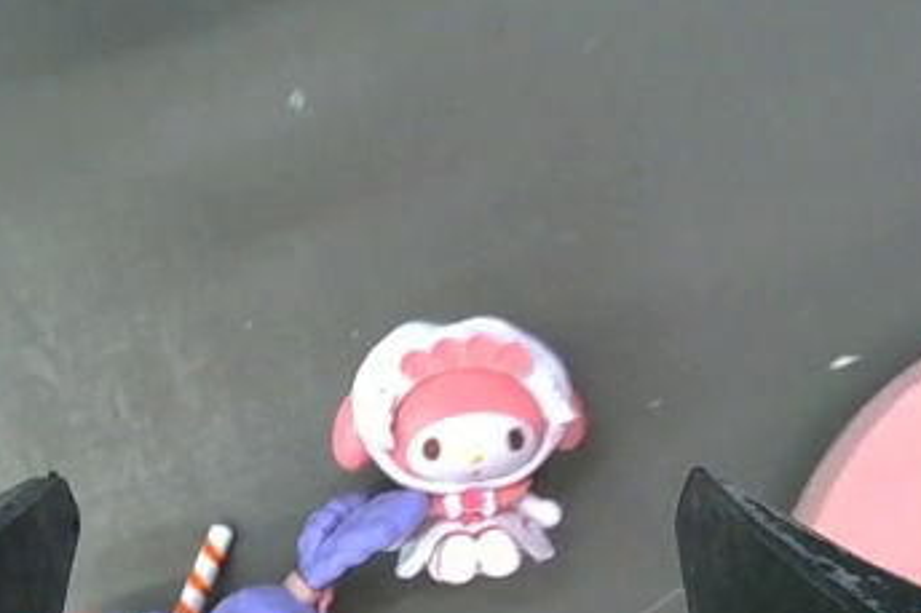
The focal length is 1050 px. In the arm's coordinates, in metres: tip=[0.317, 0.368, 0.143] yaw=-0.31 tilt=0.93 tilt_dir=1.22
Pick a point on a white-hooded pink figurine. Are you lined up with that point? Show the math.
White-hooded pink figurine: pixel (459, 408)
Spot straight below the gripper: (360, 469)
Offset right in the picture ≈ 0.023 m
Offset up in the picture ≈ 0.015 m
Picture right, in the arm's axes = (cos(yaw), sin(yaw)) = (cos(-0.31), sin(-0.31)) = (0.952, -0.305)
Picture up, in the arm's axes = (-sin(yaw), cos(yaw)) = (0.305, 0.952)
Move = offset right × picture right + offset up × picture up = 0.023 × (0.952, -0.305) + 0.015 × (0.305, 0.952) = (0.026, 0.007) m
Target = tip + move = (0.317, 0.368) + (0.026, 0.007) = (0.343, 0.375) m
Distance to move = √(0.026² + 0.007²) = 0.027 m
Lined up (within 0.02 m)? 0.027 ≥ 0.02, so no
